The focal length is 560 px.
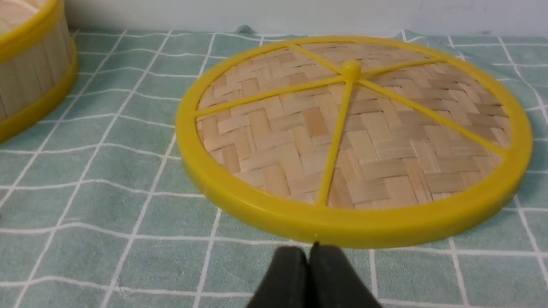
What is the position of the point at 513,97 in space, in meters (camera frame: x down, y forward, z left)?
(-0.042, 0.412, -0.176)

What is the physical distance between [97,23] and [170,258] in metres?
0.335

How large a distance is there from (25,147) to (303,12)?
0.908ft

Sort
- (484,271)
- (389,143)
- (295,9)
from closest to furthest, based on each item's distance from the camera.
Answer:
1. (484,271)
2. (389,143)
3. (295,9)

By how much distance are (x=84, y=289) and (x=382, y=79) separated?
24.7 centimetres

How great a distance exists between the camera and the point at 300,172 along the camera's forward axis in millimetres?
349

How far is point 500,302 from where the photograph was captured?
289 millimetres

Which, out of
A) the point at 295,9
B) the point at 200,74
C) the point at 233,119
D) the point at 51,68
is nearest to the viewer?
the point at 233,119

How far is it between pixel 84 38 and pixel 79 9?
0.034 metres

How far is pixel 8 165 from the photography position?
0.398 m

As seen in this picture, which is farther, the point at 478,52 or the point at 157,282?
the point at 478,52

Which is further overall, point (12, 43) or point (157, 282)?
point (12, 43)

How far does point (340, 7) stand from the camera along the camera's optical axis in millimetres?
533

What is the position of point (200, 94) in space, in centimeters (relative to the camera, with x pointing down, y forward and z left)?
(-4.7, 43.9, 5.7)

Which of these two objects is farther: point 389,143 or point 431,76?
point 431,76

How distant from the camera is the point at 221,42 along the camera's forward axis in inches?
21.32

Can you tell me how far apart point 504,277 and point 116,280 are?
209mm

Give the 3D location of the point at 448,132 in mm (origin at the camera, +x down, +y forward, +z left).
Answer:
(-14, 371, -116)

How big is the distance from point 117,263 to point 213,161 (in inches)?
3.46

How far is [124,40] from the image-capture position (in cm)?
54.9

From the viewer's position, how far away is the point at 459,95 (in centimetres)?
40.8

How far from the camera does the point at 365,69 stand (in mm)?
435

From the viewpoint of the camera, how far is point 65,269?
319 millimetres
